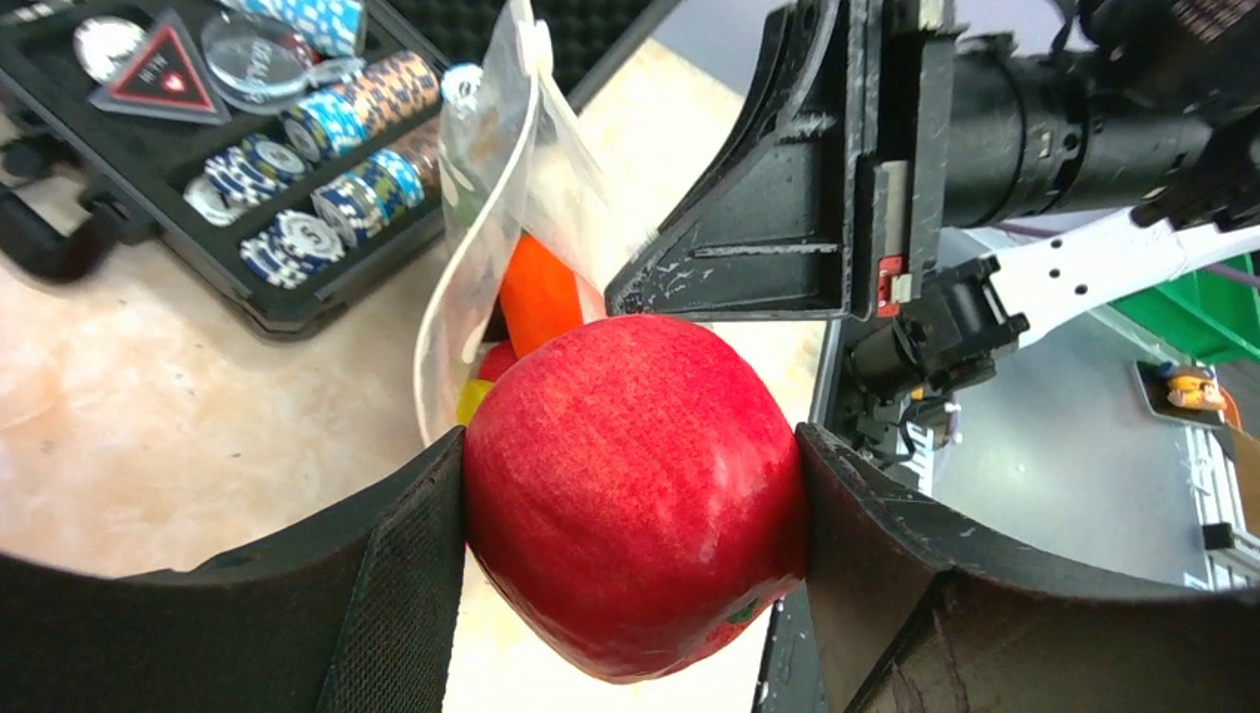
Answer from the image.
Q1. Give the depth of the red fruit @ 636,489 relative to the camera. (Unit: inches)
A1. 4.3

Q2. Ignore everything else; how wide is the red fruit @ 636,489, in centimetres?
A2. 6.4

